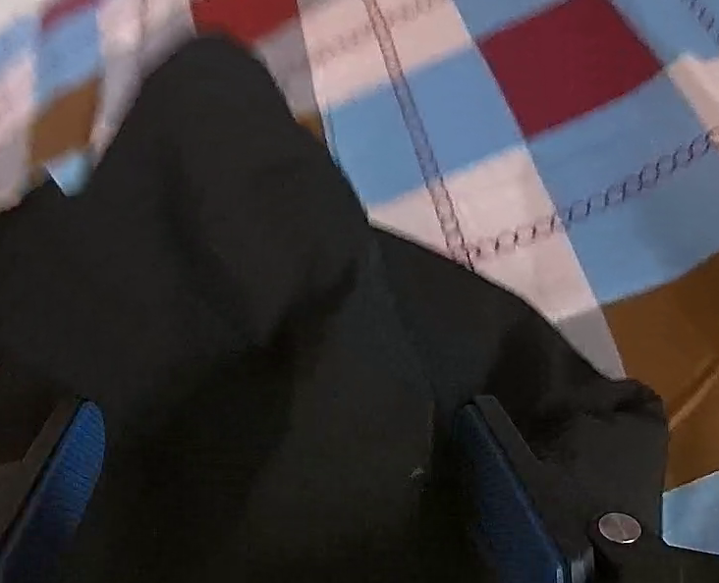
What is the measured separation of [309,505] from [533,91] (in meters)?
0.20

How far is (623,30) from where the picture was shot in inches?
9.21

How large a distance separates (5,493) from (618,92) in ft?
0.81

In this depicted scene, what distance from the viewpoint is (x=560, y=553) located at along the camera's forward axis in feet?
0.24

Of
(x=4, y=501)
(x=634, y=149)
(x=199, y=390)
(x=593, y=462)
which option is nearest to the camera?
(x=4, y=501)

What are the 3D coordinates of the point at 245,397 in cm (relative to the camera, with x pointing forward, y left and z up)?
(16.6, 3.2, -3.0)

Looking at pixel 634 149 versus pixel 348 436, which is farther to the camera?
pixel 634 149

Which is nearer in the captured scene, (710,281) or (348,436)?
(348,436)

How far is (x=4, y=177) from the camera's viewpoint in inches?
14.84

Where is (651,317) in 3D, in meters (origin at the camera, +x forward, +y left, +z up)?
(0.191, -0.101, -0.010)

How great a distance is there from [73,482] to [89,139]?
314mm

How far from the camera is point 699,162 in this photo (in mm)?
197

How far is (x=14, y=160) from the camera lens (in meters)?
0.38

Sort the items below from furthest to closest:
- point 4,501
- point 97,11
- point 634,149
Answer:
point 97,11 > point 634,149 > point 4,501

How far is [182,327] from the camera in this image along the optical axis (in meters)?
0.18

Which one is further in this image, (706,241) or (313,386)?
(706,241)

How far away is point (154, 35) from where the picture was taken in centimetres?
36.3

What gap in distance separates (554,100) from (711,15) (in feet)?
0.30

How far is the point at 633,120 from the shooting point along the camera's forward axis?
21.9 centimetres

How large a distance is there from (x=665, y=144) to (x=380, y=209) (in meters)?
0.12

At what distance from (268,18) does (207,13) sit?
4.9cm

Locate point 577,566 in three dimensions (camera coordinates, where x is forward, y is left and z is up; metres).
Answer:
(0.072, -0.030, -0.037)

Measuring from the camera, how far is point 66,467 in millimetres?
91
